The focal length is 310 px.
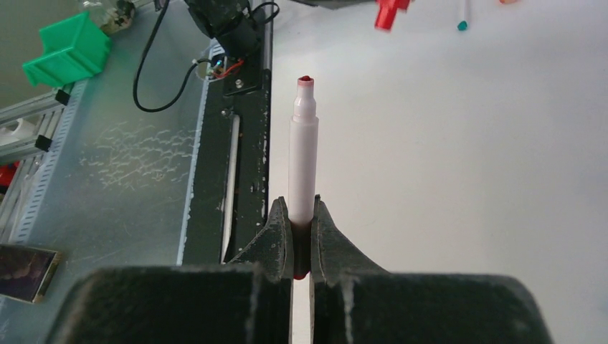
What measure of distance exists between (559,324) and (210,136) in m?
0.48

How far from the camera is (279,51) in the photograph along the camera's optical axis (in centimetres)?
53.7

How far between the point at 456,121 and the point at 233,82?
1.168 feet

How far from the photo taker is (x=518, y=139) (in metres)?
0.34

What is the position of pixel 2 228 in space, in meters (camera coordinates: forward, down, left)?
(0.582, 0.108, 0.578)

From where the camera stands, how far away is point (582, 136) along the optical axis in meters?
0.32

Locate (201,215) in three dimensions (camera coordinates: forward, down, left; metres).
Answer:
(0.436, 0.061, 0.148)

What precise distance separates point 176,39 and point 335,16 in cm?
35.8

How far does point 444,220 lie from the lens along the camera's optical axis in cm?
33.1

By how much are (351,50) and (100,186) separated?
48.6 centimetres

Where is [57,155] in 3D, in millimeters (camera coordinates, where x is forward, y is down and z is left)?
(622, -33, 506)

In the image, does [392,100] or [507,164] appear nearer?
[507,164]

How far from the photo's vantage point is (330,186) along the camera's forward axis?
393 mm

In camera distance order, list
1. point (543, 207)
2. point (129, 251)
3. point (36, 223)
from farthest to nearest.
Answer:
point (36, 223) > point (129, 251) > point (543, 207)

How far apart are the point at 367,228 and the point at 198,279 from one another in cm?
33.5

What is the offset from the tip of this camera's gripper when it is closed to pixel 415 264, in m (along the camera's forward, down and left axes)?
(0.173, 0.079, -0.115)

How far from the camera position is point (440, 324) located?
0.03 metres

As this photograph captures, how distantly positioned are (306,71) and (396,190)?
249 millimetres

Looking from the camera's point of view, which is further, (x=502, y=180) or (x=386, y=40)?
(x=386, y=40)

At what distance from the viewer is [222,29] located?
48.8 centimetres

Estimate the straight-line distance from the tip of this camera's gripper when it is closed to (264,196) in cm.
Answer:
27.6

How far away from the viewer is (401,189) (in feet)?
1.18

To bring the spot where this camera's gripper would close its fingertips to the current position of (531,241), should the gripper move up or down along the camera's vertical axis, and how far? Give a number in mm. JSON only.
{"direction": "down", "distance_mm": 50}

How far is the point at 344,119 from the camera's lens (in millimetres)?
430

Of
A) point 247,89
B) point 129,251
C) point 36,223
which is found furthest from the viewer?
point 36,223

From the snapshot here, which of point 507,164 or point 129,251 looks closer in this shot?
point 507,164

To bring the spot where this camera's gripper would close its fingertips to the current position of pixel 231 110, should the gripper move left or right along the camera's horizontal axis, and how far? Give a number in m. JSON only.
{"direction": "left", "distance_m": 0.122}
